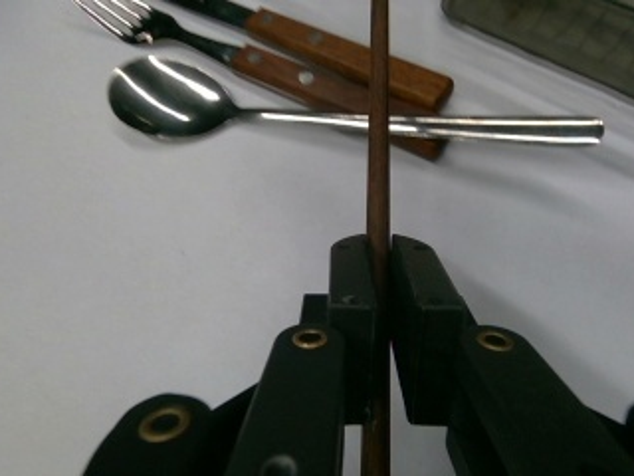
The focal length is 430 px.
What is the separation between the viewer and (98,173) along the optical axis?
0.586 feet

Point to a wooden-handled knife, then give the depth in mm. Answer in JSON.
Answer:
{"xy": [351, 62], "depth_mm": 169}

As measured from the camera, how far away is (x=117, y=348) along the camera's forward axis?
5.72 inches

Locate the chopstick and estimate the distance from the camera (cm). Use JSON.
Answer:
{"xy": [375, 119], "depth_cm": 11.0}

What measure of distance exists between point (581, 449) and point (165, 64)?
190 mm

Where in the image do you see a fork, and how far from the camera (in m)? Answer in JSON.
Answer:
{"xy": [127, 22], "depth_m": 0.216}

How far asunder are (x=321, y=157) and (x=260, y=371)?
0.265 feet

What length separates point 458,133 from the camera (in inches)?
5.81

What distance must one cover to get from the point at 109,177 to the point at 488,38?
16.7 centimetres

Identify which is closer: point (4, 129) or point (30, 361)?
point (30, 361)

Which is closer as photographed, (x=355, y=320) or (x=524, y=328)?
(x=355, y=320)

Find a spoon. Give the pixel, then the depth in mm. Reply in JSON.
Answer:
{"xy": [173, 98], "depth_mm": 176}

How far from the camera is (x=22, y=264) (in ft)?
0.543

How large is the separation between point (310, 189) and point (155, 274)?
0.063 meters

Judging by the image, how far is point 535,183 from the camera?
14.7 cm

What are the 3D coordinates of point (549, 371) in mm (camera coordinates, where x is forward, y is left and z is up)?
(61, -34, -19)

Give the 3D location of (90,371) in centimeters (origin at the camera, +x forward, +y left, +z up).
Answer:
(14.3, 7.4, -4.4)

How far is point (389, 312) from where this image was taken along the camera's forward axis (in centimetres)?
9.0

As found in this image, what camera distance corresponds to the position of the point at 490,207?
145 mm

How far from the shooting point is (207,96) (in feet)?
0.582
